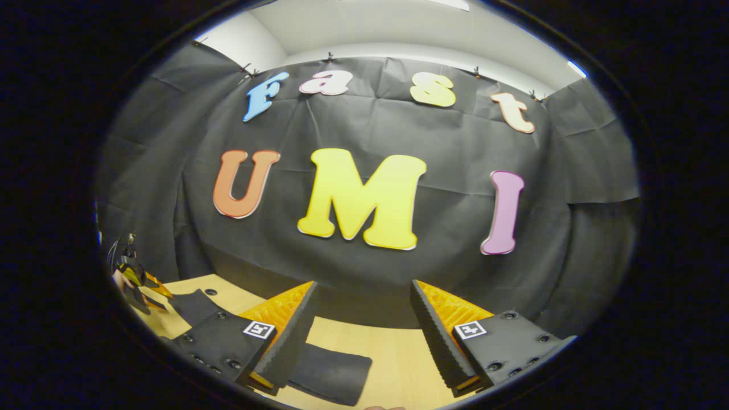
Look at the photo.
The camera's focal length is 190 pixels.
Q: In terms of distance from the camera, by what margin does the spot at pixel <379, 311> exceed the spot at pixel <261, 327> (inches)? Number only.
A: 17.2
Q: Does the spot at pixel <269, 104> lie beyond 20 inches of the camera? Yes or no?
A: yes
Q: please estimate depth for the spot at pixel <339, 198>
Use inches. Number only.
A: 21.1
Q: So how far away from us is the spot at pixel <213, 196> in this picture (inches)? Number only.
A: 21.7
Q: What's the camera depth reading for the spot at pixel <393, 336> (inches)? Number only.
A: 17.7
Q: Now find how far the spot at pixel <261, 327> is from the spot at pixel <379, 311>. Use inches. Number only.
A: 21.2
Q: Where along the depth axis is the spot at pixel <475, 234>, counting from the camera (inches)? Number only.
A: 18.9
